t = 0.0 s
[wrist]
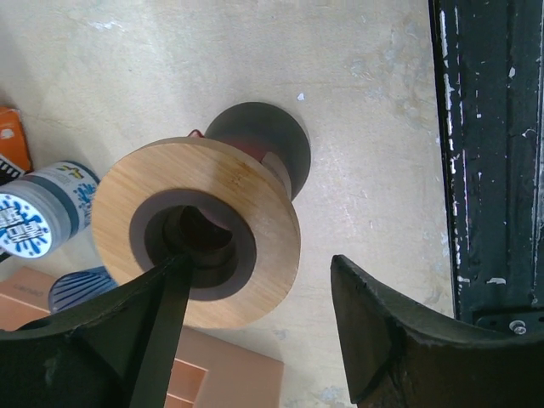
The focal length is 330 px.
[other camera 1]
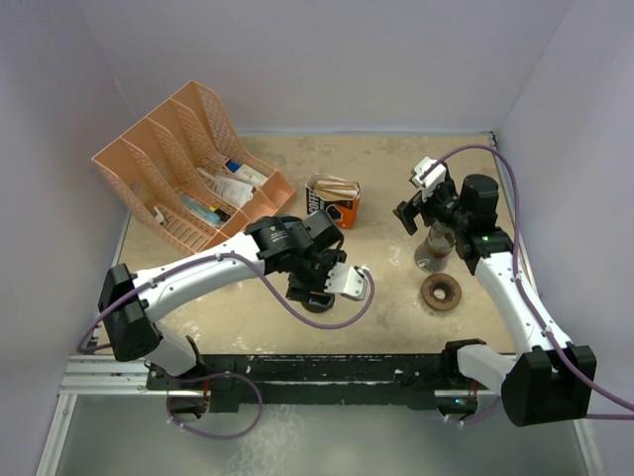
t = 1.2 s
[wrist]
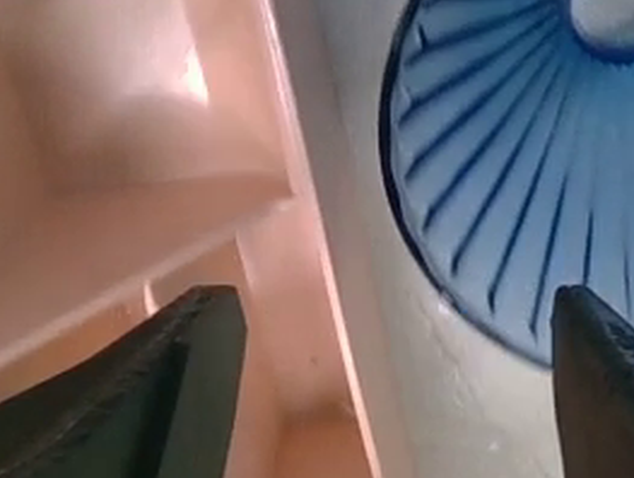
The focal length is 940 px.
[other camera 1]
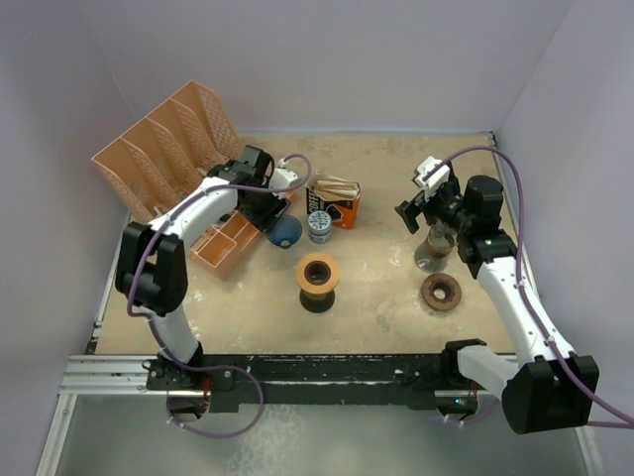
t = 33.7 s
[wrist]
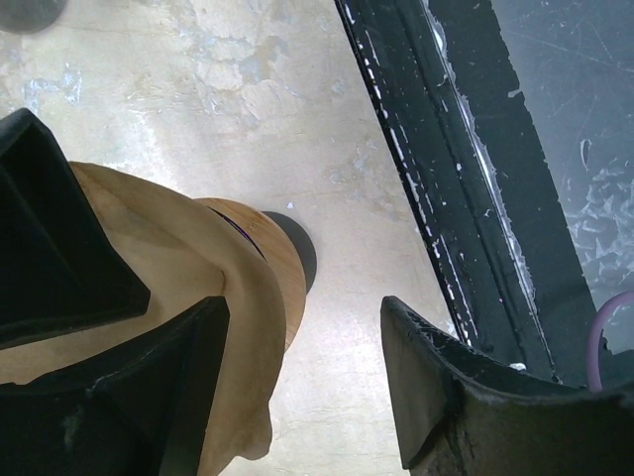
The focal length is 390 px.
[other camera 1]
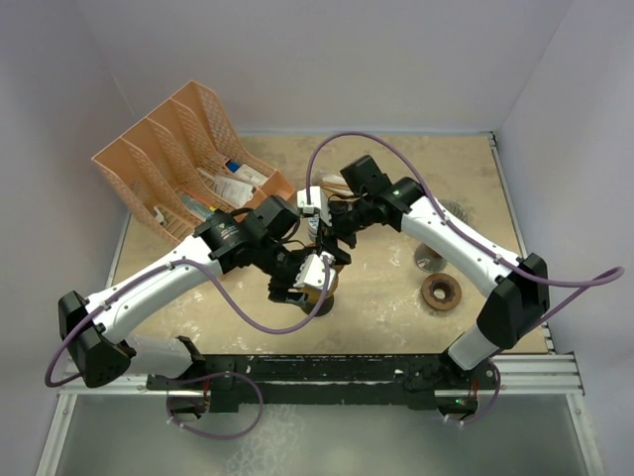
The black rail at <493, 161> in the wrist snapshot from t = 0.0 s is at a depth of 25.4 centimetres.
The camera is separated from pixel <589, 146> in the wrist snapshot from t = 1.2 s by 18.5 centimetres.
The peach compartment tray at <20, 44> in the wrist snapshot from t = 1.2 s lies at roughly 19.5 centimetres from the camera.
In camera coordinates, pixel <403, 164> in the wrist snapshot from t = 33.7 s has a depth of 33.0 centimetres.
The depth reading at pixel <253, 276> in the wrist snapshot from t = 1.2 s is 23.4 centimetres.
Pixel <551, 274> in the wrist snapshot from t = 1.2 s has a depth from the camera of 16.2 centimetres.
